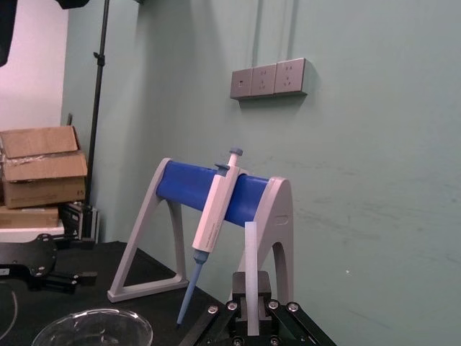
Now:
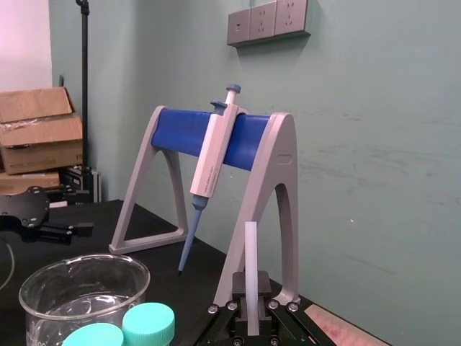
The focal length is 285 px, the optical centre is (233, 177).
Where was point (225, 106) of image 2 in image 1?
[227, 168]
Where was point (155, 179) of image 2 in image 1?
[154, 219]
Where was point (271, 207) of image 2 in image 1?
[268, 254]
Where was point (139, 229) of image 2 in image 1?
[138, 275]
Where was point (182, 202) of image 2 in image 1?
[182, 247]
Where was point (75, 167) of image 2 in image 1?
[75, 203]
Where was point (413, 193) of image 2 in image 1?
[406, 247]
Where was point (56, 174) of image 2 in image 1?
[55, 210]
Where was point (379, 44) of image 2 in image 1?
[369, 107]
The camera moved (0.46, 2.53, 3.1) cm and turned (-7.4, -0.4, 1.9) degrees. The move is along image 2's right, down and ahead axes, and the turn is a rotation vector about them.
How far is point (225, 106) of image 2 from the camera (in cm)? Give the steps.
Match in image 1: (227, 168)
Lens distortion: small
Without the rotation = (227, 168) rotated by (7.4, 0.4, -1.9) degrees = (228, 131)
Disparity in y = 131 − 106 = 25 px
Pixels from centre = 131 − 177 = -46 px
Depth = (focal length × move down − pixels from centre × move ahead) / disparity = (285 × 2.53 − (-46) × 3.1) / 25 = (721.05 − (-142.6)) / 25 = 863.65 / 25 = 34.5 cm
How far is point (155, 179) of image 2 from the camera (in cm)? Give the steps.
Match in image 1: (154, 219)
Lens distortion: small
Without the rotation = (154, 219) rotated by (7.4, 0.4, -1.9) degrees = (158, 184)
Disparity in y = 184 − 179 = 5 px, too small to triangulate
Estimated depth ≈ 125.7 cm
